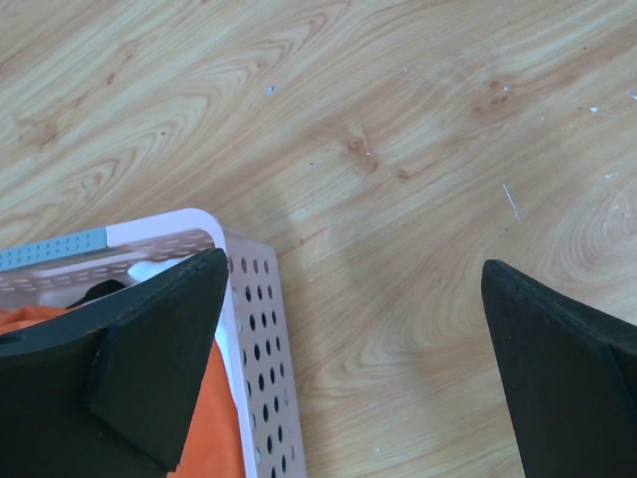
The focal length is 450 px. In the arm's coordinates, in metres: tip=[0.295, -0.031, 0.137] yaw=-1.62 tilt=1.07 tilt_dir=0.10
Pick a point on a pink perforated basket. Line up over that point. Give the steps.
Pink perforated basket: at (52, 272)
Where the gripper would land: (408, 275)
Offset right in the image ≈ -0.196 m
Offset up in the image ≈ -0.004 m
Image right, in the arm's axes = (cos(yaw), sin(yaw)) = (cos(-1.62), sin(-1.62)) = (-0.049, -0.999)
Image up, in the arm's axes = (-sin(yaw), cos(yaw)) = (0.999, -0.049)
Move = offset right · image right + offset up · image up = -0.196 · (-0.049, -0.999) + (-0.004) · (0.999, -0.049) = (0.006, 0.196) m
New position = tip + move = (0.295, -0.031) + (0.006, 0.196) = (0.301, 0.165) m
Length of the move = √(0.006² + 0.196²) = 0.196 m
Already lined up (within 0.02 m)? 0.196 ≥ 0.02, so no
